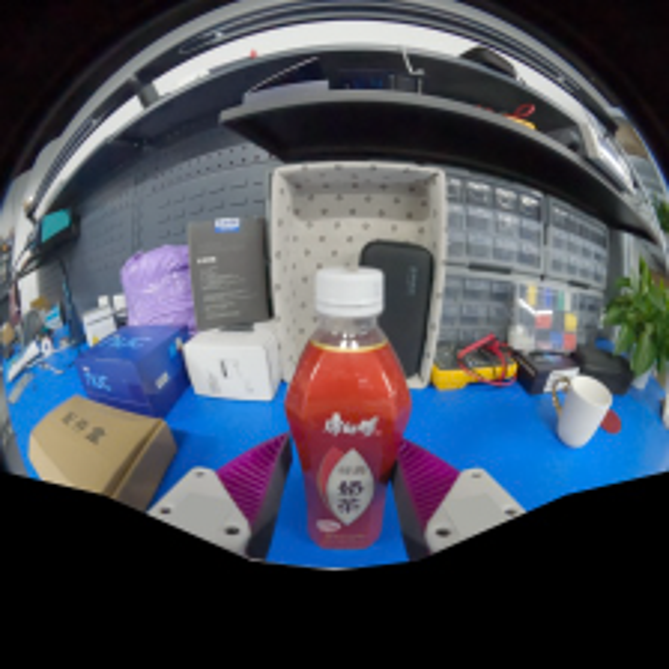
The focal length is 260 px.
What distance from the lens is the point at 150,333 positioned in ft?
1.293

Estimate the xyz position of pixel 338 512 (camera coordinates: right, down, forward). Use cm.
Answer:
(0.2, 11.4, 13.7)

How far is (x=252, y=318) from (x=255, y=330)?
39 mm

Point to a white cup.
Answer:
[583, 410]

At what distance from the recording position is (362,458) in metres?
0.118

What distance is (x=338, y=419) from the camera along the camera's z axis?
11.0 centimetres

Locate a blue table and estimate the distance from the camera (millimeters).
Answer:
(494,434), 295 millimeters

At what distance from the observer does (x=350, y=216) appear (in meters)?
0.409

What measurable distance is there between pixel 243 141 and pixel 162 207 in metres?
0.329

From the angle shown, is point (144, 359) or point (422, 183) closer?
point (144, 359)

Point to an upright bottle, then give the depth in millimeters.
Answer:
(347,419), 110 millimeters

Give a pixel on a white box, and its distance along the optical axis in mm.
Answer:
(228, 362), 379 mm

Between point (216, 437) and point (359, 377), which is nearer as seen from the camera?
point (359, 377)

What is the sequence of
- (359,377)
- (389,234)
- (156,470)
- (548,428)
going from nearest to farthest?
(359,377), (156,470), (548,428), (389,234)

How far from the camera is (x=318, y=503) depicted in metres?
0.141

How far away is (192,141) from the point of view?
52.0cm

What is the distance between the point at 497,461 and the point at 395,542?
0.550ft

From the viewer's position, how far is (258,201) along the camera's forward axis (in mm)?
587

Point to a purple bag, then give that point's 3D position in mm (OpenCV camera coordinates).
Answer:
[156, 285], at (-359, -96, 425)

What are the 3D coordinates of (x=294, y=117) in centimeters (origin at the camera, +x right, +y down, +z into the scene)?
(-6.6, -33.9, 30.0)

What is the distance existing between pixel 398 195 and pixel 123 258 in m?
0.941

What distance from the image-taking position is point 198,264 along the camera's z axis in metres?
0.395

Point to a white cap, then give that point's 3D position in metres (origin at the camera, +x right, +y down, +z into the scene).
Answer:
[350, 294], at (0.006, -0.016, 0.108)
